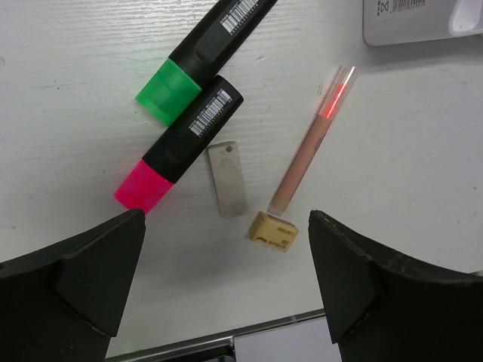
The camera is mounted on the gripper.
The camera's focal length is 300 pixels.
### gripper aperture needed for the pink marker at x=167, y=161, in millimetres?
About 26 mm across.

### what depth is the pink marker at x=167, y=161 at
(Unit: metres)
Roughly 0.188 m.

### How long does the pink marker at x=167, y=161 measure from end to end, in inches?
It comes to about 4.1 in.

